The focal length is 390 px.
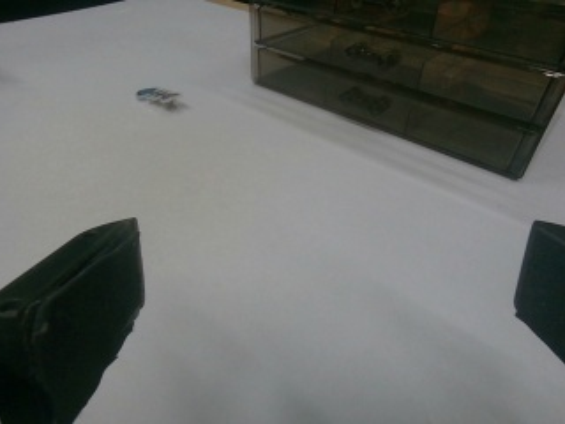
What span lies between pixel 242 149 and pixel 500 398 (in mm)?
202

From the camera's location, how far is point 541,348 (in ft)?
0.503

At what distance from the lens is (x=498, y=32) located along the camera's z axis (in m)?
0.209

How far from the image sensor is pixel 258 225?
20.9 centimetres

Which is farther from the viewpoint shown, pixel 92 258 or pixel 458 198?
pixel 458 198

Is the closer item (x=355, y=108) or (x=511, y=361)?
(x=511, y=361)

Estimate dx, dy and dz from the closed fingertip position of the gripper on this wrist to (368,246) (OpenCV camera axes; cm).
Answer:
(3.3, 1.1, 8.5)

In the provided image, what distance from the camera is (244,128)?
0.954 feet

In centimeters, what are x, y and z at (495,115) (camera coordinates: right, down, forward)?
(12.9, -5.9, 23.0)

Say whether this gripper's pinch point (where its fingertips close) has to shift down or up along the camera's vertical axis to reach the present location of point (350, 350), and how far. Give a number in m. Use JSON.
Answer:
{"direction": "down", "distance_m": 0.049}

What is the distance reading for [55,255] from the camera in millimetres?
70

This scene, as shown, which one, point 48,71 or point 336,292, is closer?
point 336,292

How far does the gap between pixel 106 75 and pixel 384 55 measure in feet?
0.856

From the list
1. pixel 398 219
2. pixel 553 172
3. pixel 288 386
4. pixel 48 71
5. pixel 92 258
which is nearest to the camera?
pixel 92 258

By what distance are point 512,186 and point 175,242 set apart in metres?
0.205

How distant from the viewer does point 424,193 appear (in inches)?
9.10

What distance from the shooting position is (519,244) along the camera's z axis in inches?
7.82

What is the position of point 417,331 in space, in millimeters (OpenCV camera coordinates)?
(57, 50, 160)

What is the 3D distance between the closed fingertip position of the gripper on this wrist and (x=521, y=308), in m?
0.053

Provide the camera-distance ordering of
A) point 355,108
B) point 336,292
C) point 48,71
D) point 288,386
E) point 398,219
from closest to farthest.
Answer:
1. point 288,386
2. point 336,292
3. point 398,219
4. point 355,108
5. point 48,71

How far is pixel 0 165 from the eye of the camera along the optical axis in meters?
0.250

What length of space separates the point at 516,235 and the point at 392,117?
0.386 ft

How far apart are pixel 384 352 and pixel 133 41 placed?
17.25 inches

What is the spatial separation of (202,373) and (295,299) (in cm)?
5.0

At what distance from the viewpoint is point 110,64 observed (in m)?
0.387

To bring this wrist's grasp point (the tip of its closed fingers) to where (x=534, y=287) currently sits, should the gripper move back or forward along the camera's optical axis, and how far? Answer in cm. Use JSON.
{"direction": "back", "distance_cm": 3.1}

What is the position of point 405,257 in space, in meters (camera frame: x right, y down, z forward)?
(0.062, 0.023, 0.192)
